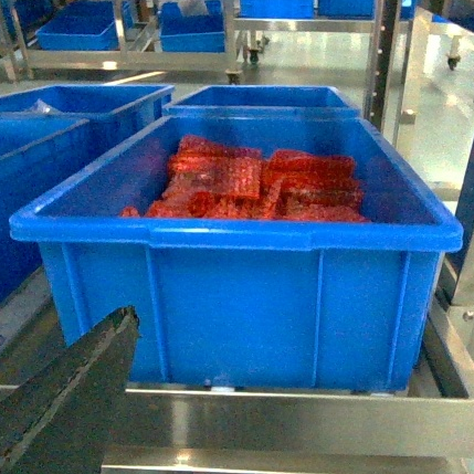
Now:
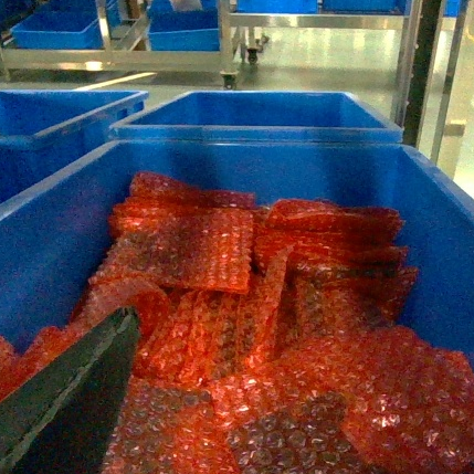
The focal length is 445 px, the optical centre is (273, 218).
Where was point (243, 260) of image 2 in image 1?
[255, 182]
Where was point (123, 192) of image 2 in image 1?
[174, 149]
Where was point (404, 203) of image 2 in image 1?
[359, 155]
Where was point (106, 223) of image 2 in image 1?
[166, 167]
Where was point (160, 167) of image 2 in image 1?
[198, 133]
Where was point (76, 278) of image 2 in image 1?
[154, 194]
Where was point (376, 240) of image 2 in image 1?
[338, 176]
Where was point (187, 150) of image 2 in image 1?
[215, 122]
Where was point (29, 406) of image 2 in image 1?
on the gripper
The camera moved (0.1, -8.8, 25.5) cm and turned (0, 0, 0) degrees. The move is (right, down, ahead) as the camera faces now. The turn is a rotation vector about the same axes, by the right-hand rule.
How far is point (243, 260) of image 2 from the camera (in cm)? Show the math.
Match in image 1: (255, 182)
Lens distortion: small
Without the rotation = (255, 182) rotated by (0, 0, 0) degrees = (255, 182)
Disparity in y = 182 - 260 = -78 px
Pixels from centre = 182 - 218 = -36 px
Depth = (focal length × move down - pixels from centre × move ahead) / disparity = (445 × (-8.8) - (-36) × 25.5) / (-78) = (-3916 - (-918)) / (-78) = -2998 / (-78) = 38.4 cm
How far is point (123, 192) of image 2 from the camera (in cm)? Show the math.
Match in image 1: (174, 149)
Lens distortion: small
Without the rotation = (174, 149) rotated by (0, 0, 0) degrees = (174, 149)
Disparity in x = 174 - 123 = 51 px
Pixels from centre = 174 - 273 = -99 px
Depth = (focal length × move right - pixels from centre × move ahead) / disparity = (445 × 0.1 - (-99) × 25.5) / 51 = (44.5 - (-2524.5)) / 51 = 2569 / 51 = 50.4 cm
